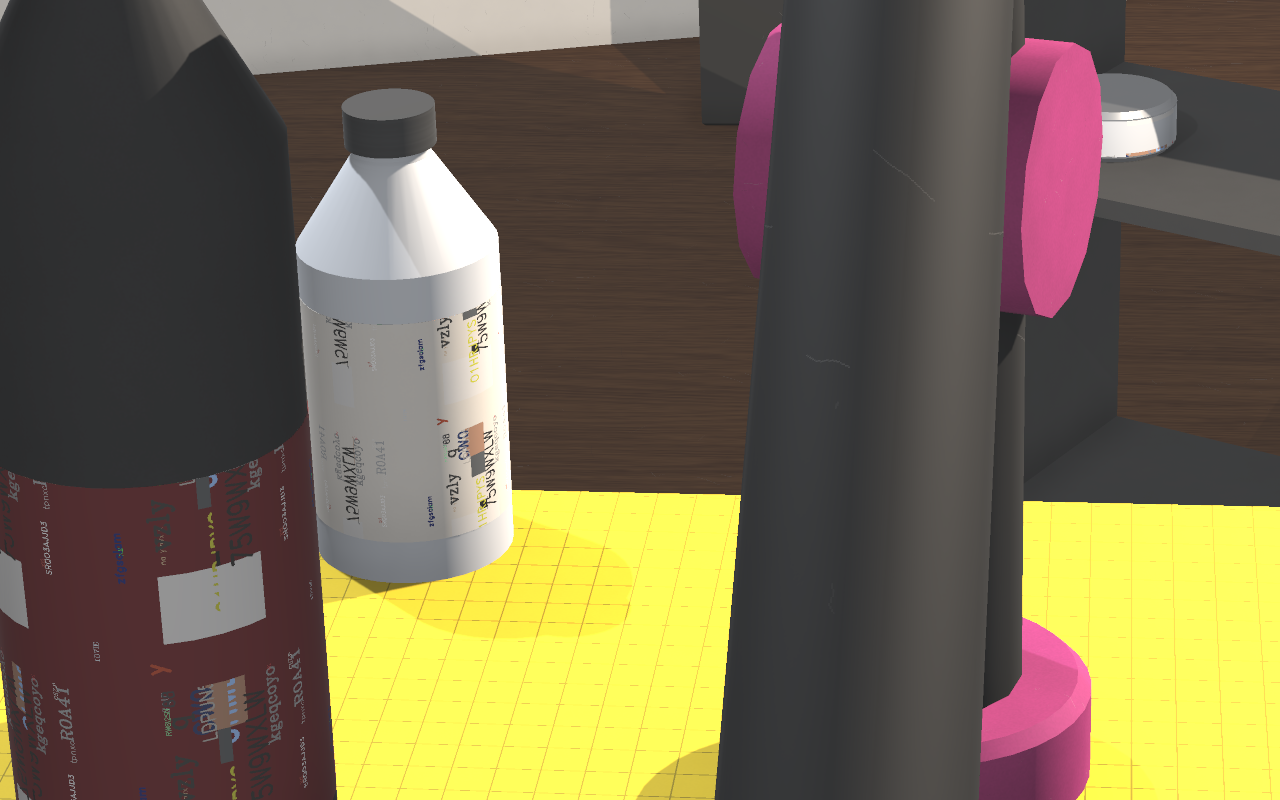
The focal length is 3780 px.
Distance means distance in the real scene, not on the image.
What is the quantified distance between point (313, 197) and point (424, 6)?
0.457 meters

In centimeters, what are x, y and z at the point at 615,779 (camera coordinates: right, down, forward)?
(-0.7, 11.3, 112.9)

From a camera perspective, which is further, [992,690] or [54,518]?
[992,690]

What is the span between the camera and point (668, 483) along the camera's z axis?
3.396 meters

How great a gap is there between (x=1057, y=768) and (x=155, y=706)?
26.6 centimetres

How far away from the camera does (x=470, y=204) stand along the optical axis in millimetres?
1230

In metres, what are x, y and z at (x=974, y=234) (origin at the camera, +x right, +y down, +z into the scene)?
(0.080, -0.039, 0.900)

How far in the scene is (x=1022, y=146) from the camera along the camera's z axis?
0.998 m

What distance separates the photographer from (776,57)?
1032mm

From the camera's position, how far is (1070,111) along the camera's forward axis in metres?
1.029

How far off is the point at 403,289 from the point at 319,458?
0.248 ft

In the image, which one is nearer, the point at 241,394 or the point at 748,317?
the point at 241,394

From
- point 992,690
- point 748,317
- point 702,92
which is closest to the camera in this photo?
point 992,690

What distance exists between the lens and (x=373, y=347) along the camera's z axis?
1.217 m

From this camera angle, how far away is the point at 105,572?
973 mm

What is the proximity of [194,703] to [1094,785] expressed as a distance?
0.928ft

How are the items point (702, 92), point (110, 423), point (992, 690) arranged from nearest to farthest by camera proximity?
point (110, 423), point (992, 690), point (702, 92)

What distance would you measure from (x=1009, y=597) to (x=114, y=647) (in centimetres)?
26.2

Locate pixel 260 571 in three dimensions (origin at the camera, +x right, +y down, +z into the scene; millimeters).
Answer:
(-99, 45, 988)

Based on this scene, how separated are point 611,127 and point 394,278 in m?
3.051

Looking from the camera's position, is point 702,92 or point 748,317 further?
point 702,92

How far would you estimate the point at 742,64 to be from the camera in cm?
420.2

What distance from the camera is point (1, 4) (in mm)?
4364
